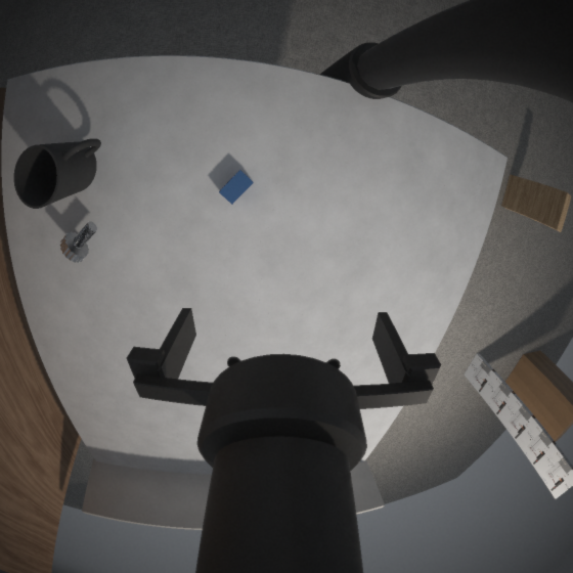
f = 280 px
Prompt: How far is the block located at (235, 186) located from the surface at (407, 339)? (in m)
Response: Straight line: 0.474 m.

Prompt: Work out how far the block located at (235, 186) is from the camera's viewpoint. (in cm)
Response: I'd say 35.8 cm.

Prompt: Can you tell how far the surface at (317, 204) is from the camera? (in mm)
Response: Roughly 407 mm from the viewpoint.

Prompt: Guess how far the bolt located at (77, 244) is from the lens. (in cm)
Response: That's 33.1 cm.

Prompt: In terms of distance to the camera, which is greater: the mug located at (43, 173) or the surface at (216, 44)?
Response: The surface at (216, 44), by depth.

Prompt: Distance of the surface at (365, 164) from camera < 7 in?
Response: nope

